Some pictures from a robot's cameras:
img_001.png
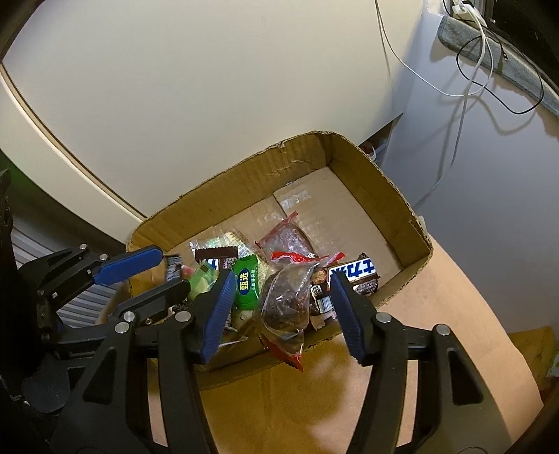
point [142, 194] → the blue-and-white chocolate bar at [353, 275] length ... 221 mm
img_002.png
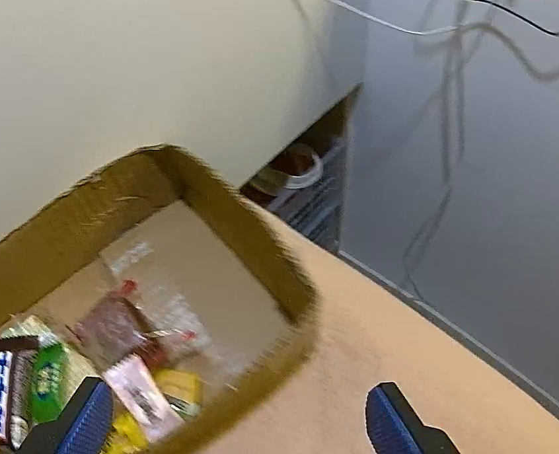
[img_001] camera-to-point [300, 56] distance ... 195 mm
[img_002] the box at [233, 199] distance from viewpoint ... 234 mm
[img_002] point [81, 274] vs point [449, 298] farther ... point [449, 298]
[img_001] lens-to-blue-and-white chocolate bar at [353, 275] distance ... 166 mm
